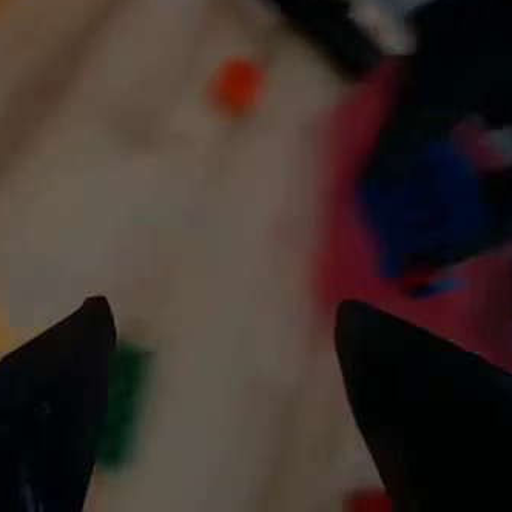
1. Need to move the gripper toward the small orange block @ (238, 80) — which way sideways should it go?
right
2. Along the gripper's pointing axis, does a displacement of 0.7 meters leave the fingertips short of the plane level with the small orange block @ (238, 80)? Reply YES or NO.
NO
